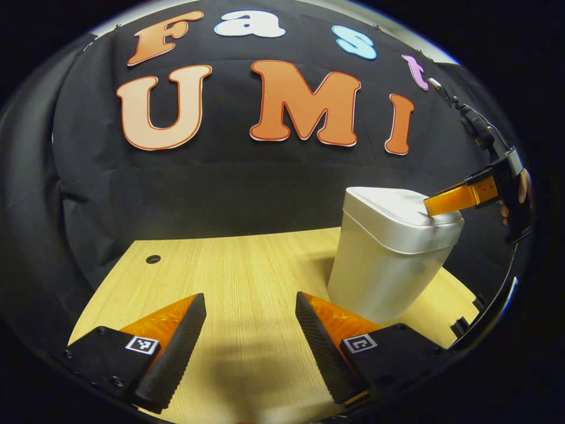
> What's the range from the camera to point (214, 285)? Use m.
0.446m
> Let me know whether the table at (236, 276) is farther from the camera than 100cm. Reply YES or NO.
NO
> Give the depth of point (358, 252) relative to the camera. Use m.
0.341m
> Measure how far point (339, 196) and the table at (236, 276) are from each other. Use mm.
494mm
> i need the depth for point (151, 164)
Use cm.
45.1cm
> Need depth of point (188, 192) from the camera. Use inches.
21.1in
